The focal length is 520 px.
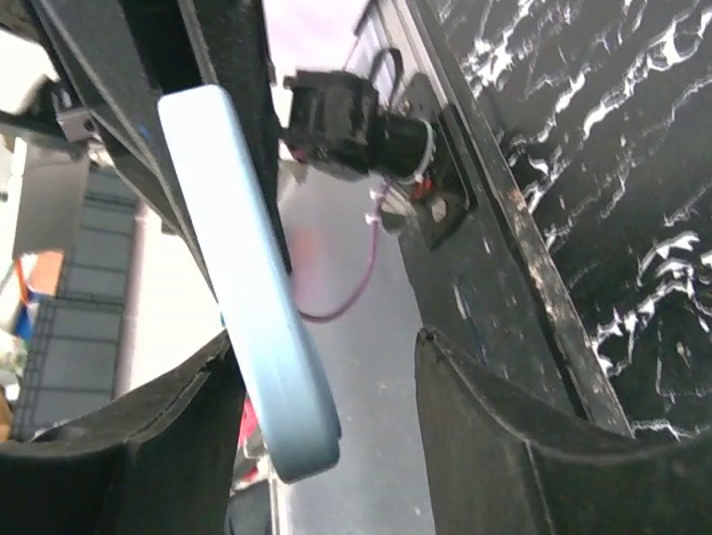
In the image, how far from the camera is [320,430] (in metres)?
0.09

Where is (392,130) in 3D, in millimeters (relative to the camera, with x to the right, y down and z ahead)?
(33, -126, 479)

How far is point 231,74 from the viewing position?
0.14 m

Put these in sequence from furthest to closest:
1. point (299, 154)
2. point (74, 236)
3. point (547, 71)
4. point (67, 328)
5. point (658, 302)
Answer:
1. point (67, 328)
2. point (74, 236)
3. point (299, 154)
4. point (547, 71)
5. point (658, 302)

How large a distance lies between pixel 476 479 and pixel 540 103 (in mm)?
371

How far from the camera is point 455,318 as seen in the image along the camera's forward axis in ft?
1.47

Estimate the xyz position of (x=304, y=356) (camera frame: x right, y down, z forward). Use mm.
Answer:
(-8, 15, 86)

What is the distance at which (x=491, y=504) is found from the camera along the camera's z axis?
0.232ft

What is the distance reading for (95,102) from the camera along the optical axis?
0.535 feet

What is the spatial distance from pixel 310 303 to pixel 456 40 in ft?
1.32

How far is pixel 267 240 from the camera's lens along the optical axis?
0.284 feet

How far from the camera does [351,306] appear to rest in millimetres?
630

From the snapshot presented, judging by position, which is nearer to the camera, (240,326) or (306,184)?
(240,326)

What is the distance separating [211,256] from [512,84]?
39.9 centimetres

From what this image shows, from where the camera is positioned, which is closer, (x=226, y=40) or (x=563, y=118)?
(x=226, y=40)

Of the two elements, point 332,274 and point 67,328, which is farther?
point 67,328

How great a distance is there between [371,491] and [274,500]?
0.986 feet

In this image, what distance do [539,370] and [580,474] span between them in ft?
1.10

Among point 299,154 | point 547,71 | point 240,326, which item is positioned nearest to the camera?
point 240,326

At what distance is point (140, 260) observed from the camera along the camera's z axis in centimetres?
250.0

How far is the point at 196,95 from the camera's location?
8.8 centimetres

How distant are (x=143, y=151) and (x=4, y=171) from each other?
11.030ft

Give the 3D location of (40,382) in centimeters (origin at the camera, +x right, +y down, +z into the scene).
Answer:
(-126.1, 45.8, 203.0)
